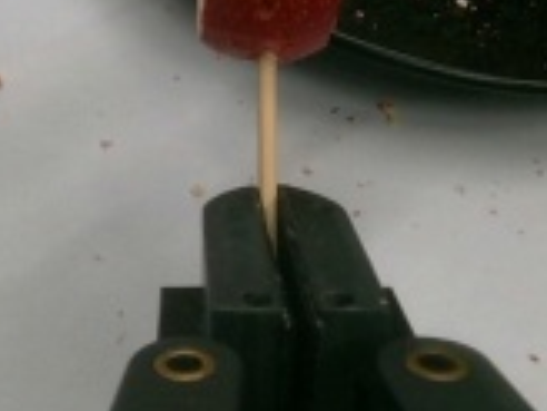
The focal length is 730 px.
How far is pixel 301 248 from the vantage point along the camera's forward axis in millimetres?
87

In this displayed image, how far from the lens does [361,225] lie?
0.541 feet

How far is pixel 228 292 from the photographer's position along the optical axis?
7.8 centimetres

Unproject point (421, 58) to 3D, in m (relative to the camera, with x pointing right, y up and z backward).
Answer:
(0.032, 0.033, -0.166)

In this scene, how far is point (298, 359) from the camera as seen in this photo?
0.263 feet

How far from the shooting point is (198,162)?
0.165 meters

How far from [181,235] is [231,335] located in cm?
7.9

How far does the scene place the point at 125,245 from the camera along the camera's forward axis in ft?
0.488

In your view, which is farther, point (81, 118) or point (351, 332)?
point (81, 118)

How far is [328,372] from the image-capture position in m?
0.074

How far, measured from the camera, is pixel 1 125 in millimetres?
160

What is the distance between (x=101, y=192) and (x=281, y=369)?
0.089m

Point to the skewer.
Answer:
[265, 135]

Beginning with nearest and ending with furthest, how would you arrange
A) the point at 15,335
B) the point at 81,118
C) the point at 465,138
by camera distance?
the point at 15,335 → the point at 81,118 → the point at 465,138

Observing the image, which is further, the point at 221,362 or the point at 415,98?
the point at 415,98

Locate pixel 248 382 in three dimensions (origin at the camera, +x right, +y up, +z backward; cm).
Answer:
(-0.3, -1.9, -7.6)

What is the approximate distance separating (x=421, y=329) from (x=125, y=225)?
0.065 meters

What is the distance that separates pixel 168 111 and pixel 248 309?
0.343 feet
